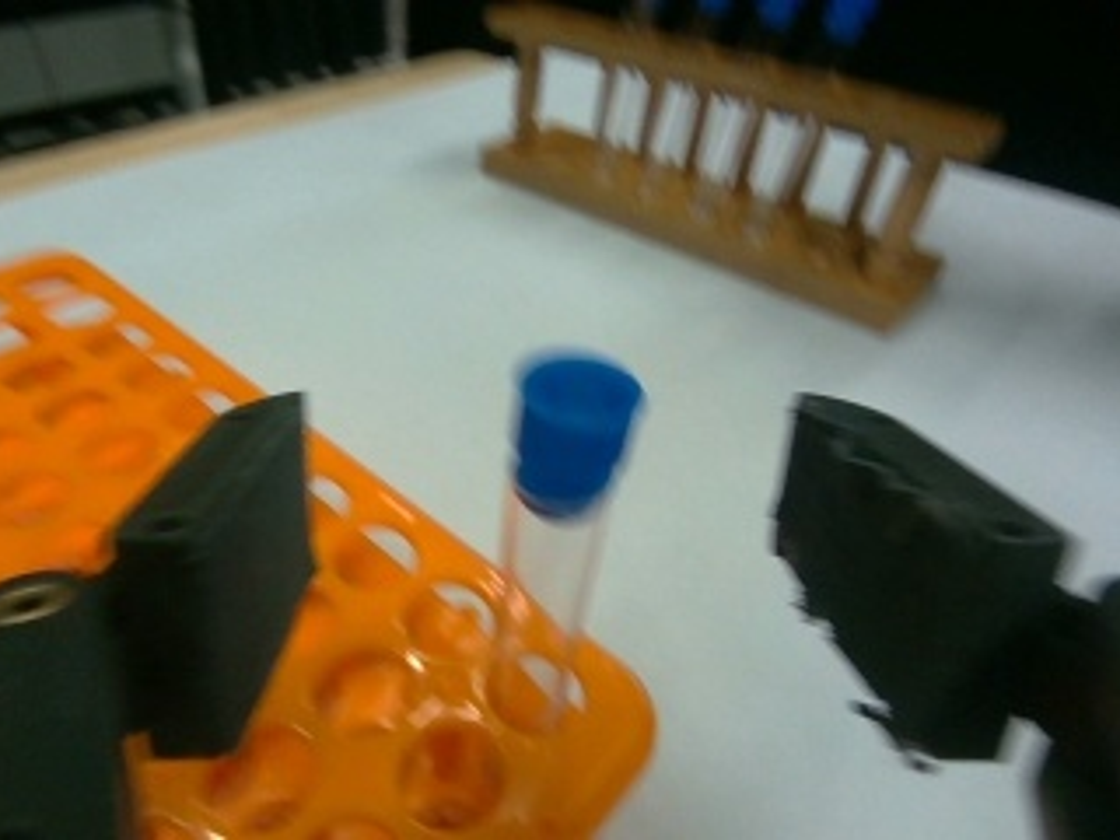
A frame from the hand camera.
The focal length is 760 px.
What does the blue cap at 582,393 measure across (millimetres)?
approximately 13 millimetres

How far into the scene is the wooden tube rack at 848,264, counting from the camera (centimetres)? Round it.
approximately 35 centimetres

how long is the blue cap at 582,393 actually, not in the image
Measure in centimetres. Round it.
approximately 2 centimetres

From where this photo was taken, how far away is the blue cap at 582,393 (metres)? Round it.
approximately 0.10 metres

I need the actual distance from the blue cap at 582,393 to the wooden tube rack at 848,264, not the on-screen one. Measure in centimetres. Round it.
approximately 31 centimetres

